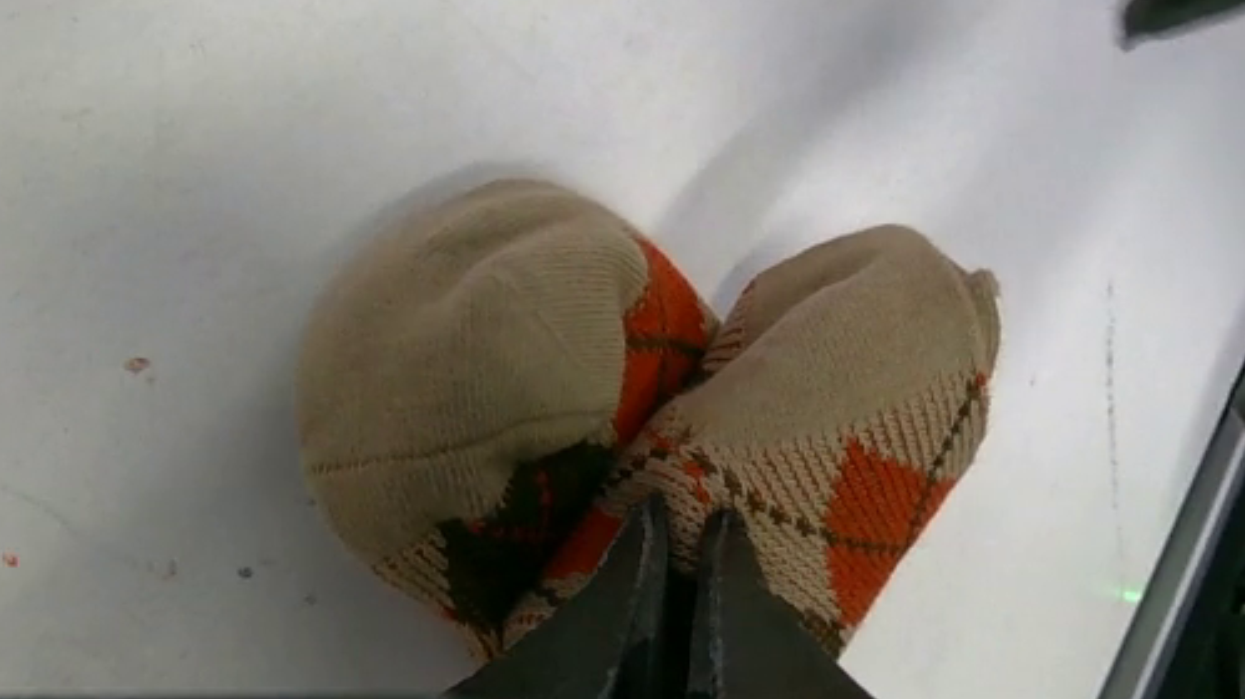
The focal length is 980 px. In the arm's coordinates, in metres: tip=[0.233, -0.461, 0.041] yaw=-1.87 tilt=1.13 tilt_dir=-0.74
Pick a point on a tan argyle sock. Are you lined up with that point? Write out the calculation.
Tan argyle sock: pixel (832, 421)
Going straight down, the gripper lands at: (582, 523)
Offset right in the picture ≈ 0.011 m
Offset up in the picture ≈ 0.016 m
Picture right, in the arm's axes = (cos(yaw), sin(yaw)) = (cos(-1.87), sin(-1.87)) = (-0.295, -0.956)
Picture up, in the arm's axes = (-sin(yaw), cos(yaw)) = (0.956, -0.295)
Move = offset right · picture right + offset up · picture up = 0.011 · (-0.295, -0.956) + 0.016 · (0.956, -0.295) = (0.012, -0.015) m
Goal = tip + move = (0.233, -0.461) + (0.012, -0.015) = (0.245, -0.476) m
Length of the move = √(0.012² + (-0.015)²) = 0.019 m
Lined up (within 0.02 m)? 0.019 < 0.02, so yes
